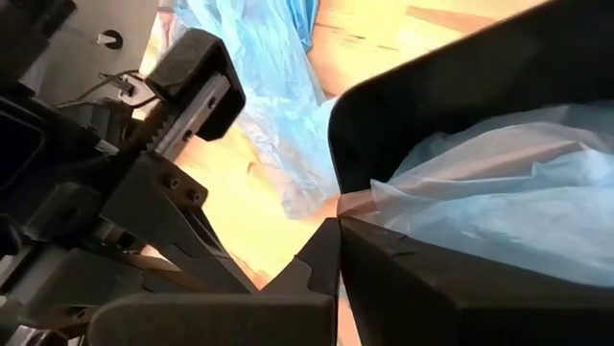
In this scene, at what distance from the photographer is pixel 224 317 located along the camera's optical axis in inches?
1.37

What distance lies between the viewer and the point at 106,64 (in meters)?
2.085

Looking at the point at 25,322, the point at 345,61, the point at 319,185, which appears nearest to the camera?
the point at 25,322

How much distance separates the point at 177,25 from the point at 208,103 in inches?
16.10

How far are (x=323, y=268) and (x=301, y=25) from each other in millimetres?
422

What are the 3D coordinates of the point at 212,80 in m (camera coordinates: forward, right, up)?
(0.150, -0.046, 0.046)

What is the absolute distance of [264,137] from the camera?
1.202 ft

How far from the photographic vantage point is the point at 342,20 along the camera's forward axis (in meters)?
0.414

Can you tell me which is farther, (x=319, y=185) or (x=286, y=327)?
(x=319, y=185)

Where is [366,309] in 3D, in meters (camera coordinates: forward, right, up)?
(0.079, 0.015, -0.034)

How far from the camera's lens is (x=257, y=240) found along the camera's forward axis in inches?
18.12

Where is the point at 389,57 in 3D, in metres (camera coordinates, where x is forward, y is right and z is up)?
(0.379, 0.099, 0.144)

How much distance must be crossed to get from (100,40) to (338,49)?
7.371 feet

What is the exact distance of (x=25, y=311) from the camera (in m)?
0.100

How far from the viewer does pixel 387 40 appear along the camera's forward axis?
382 mm

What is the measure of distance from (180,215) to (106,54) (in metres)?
2.533

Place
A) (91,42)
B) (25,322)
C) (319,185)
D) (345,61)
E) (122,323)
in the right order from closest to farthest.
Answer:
(122,323) → (25,322) → (319,185) → (345,61) → (91,42)

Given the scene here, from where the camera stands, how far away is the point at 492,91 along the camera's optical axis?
172 mm

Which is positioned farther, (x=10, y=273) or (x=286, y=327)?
(x=10, y=273)

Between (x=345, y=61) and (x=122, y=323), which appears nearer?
(x=122, y=323)

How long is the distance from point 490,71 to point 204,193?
0.157 metres

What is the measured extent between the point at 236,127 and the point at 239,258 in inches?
8.03

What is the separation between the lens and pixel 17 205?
0.345ft
